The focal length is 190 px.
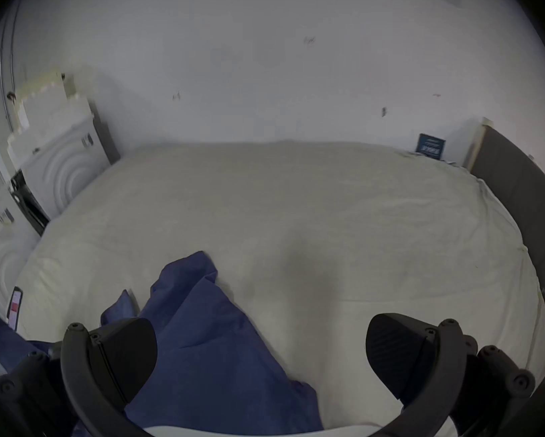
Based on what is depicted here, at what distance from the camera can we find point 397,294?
0.950 ft

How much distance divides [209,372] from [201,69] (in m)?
1.020

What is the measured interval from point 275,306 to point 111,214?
1.926 feet

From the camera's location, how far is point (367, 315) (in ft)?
0.888

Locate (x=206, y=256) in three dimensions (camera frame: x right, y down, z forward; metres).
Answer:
(-0.132, 0.076, 0.359)

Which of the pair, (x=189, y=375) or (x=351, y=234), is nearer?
(x=189, y=375)

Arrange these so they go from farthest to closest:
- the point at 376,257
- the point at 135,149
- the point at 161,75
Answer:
the point at 135,149
the point at 161,75
the point at 376,257

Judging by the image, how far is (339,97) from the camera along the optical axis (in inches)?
26.43

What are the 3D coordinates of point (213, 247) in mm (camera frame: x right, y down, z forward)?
(-125, 60, 387)

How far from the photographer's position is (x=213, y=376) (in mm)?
206

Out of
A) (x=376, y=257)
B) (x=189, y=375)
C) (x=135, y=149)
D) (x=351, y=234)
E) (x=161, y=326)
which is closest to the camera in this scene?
(x=189, y=375)

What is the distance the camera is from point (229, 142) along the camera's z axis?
34.31 inches

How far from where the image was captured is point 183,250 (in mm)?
380

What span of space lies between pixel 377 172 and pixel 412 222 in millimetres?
240

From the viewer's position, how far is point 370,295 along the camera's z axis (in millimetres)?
294

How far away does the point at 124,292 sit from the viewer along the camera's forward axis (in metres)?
0.293

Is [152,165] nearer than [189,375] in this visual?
No

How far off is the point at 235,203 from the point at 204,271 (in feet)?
0.685

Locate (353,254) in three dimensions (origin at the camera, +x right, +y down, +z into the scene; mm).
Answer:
(165, 72, 359)

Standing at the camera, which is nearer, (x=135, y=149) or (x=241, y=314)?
(x=241, y=314)

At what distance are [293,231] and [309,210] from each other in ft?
0.259

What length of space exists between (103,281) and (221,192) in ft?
1.309

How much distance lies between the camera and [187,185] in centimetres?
56.8
